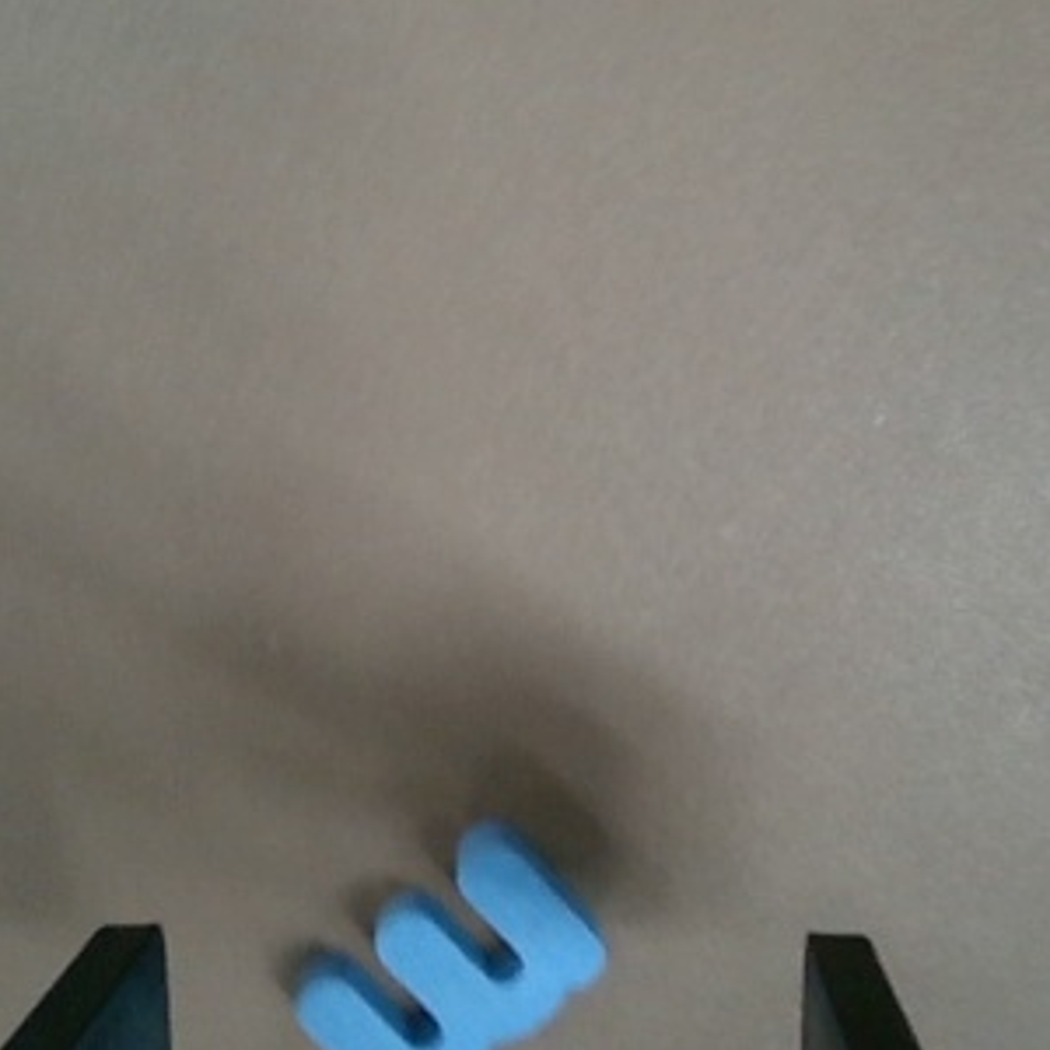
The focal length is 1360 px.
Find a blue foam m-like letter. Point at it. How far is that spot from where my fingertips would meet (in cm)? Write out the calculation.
Where the fingertips would meet: at (482, 1032), depth ≈ 16.4 cm
Blue foam m-like letter: at (481, 995), depth ≈ 17.3 cm
Ahead = object depth - fingertip depth = 17.3 - 16.4 = 0.9 cm
Right of the fingertips ≈ -0.1 cm
Down from the fingertips ≈ -0.1 cm
Straight-line distance = √(ahead² + right² + down²) = √(0.9² + (-0.1)² + (-0.1)²) = 0.9 cm
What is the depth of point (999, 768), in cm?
18.2
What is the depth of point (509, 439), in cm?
16.8
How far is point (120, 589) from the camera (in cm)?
16.7
